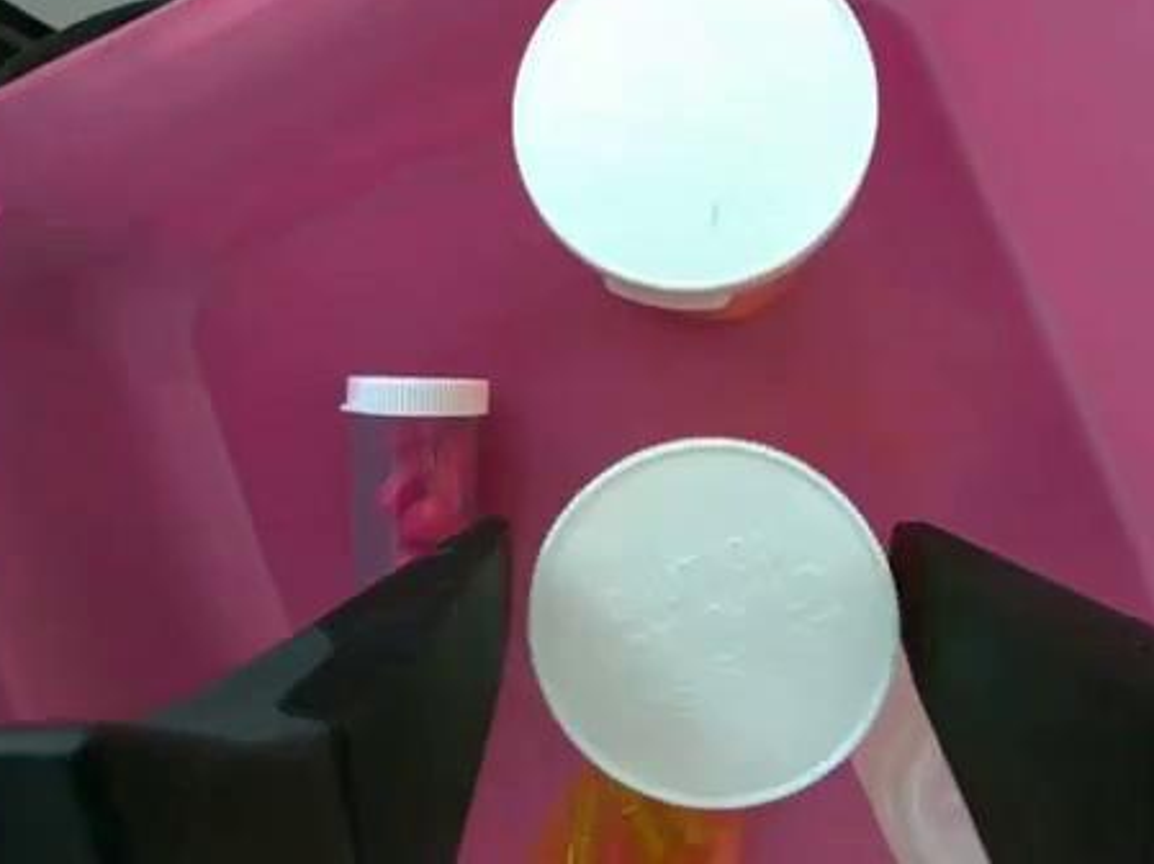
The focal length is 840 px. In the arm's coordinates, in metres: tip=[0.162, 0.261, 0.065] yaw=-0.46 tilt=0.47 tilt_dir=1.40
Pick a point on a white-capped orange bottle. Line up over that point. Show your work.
White-capped orange bottle: at (715, 621)
Where the gripper would land: (705, 554)
Offset right in the picture ≈ 0.002 m
Offset up in the picture ≈ -0.007 m
Picture right, in the arm's axes = (cos(yaw), sin(yaw)) = (cos(-0.46), sin(-0.46)) = (0.896, -0.444)
Picture up, in the arm's axes = (-sin(yaw), cos(yaw)) = (0.444, 0.896)
Move = offset right × picture right + offset up × picture up = 0.002 × (0.896, -0.444) + (-0.007) × (0.444, 0.896) = (-0.001, -0.007) m
Goal = tip + move = (0.162, 0.261) + (-0.001, -0.007) = (0.161, 0.254) m
Length of the move = √((-0.001)² + (-0.007)²) = 0.007 m
Lined up to begin with (within 0.02 m)? 0.007 < 0.02, so yes
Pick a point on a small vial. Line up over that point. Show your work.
Small vial: at (412, 464)
Where the gripper would land: (705, 554)
Offset right in the picture ≈ -0.059 m
Offset up in the picture ≈ 0.015 m
Picture right, in the arm's axes = (cos(yaw), sin(yaw)) = (cos(-0.46), sin(-0.46)) = (0.896, -0.444)
Picture up, in the arm's axes = (-sin(yaw), cos(yaw)) = (0.444, 0.896)
Move = offset right × picture right + offset up × picture up = -0.059 × (0.896, -0.444) + 0.015 × (0.444, 0.896) = (-0.046, 0.040) m
Goal = tip + move = (0.162, 0.261) + (-0.046, 0.040) = (0.116, 0.301) m
Length of the move = √((-0.046)² + 0.040²) = 0.061 m
Lined up to begin with (within 0.02 m)? 0.061 ≥ 0.02, so no
